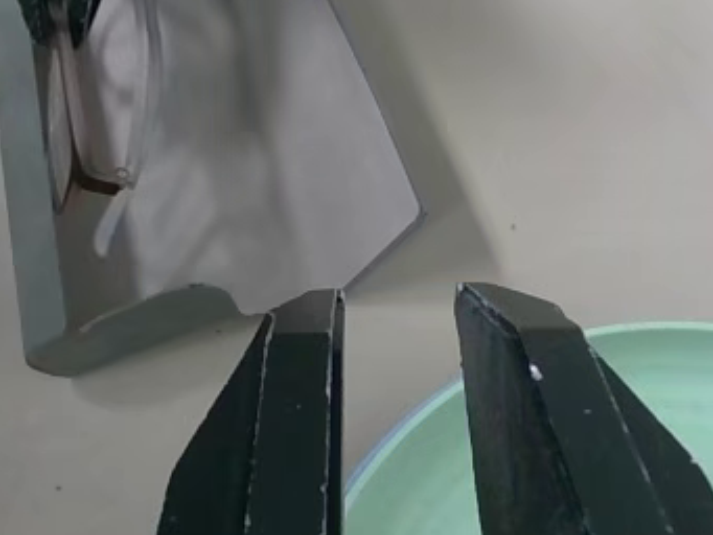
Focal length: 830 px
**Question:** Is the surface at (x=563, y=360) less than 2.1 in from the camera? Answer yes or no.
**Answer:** No

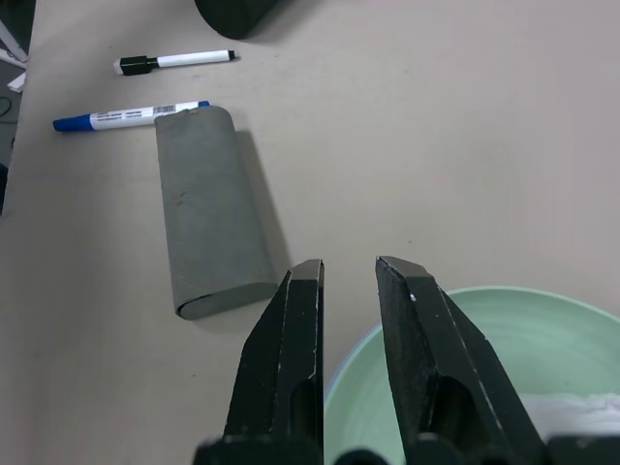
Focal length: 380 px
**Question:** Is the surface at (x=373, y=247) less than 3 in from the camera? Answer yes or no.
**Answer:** No

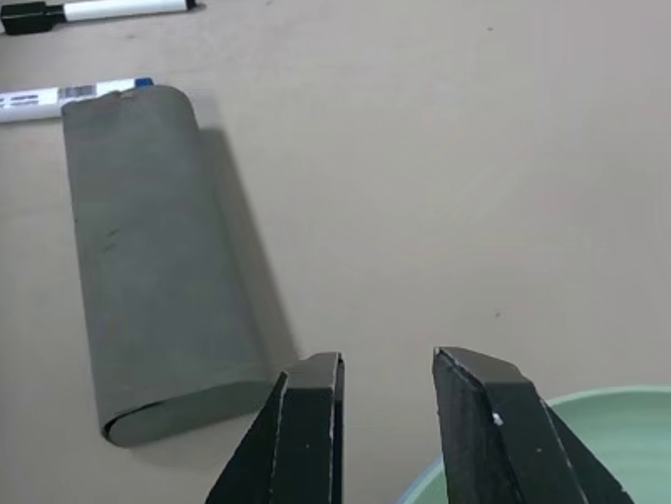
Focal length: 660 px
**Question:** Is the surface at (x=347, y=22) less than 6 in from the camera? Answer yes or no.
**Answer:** No

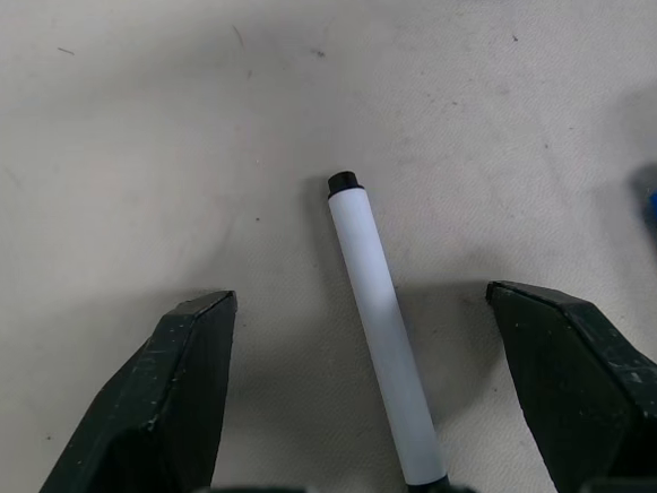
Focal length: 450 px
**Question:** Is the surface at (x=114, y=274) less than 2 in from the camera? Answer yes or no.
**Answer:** No

